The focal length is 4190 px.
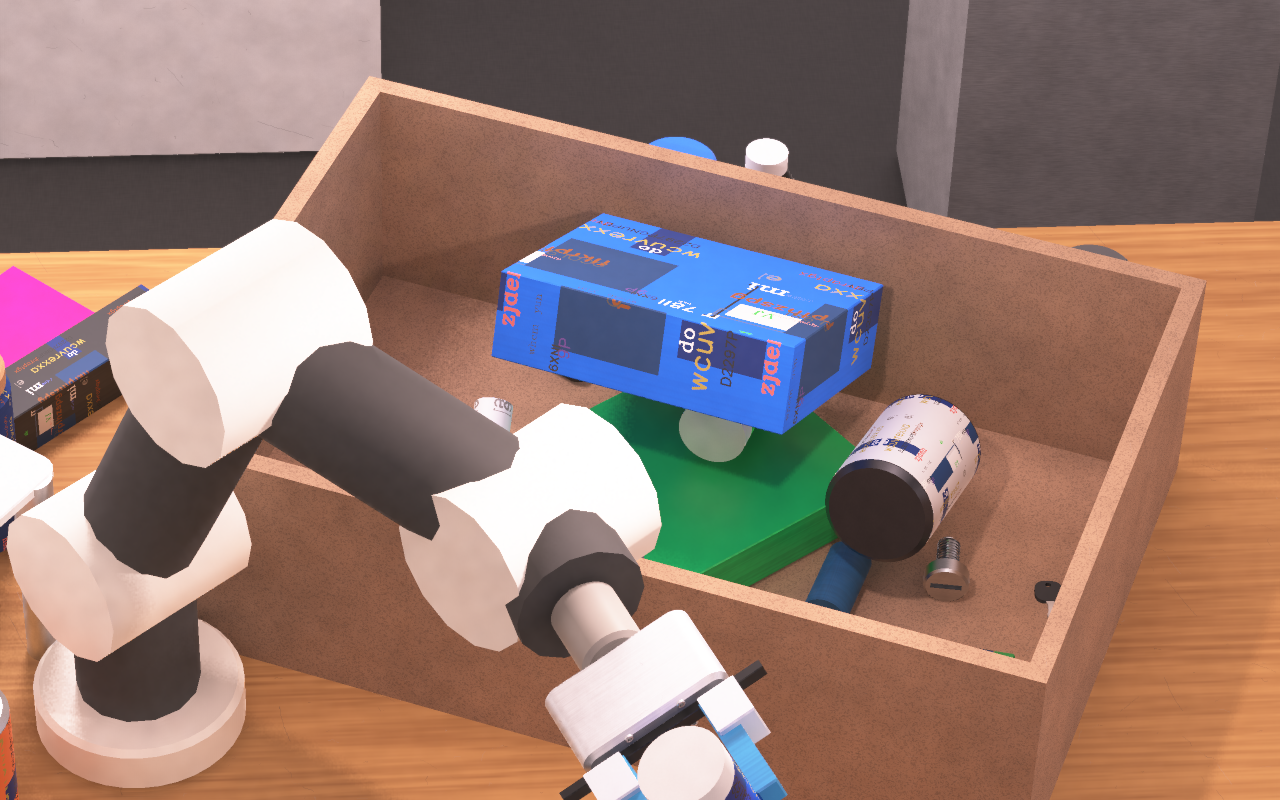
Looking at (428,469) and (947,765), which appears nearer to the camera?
(428,469)

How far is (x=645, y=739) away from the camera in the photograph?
228.5cm

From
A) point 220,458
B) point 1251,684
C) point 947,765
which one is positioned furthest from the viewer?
point 1251,684

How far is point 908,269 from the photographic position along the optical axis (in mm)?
2847

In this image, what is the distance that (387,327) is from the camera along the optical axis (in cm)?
297.8

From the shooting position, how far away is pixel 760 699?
2.593m

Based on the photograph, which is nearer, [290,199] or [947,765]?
[947,765]

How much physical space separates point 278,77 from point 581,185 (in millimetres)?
1413

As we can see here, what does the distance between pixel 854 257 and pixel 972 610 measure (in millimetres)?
259

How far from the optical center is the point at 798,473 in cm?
281.6

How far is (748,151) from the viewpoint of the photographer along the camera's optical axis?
9.704ft

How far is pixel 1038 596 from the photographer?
2.790 metres

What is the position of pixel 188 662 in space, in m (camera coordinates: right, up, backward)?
(-0.284, -0.165, -2.635)

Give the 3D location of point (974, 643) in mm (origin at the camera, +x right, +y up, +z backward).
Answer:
(220, -160, -2759)

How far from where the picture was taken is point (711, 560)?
2751 millimetres

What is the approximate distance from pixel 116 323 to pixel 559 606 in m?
0.294

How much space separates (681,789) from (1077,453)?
790 millimetres
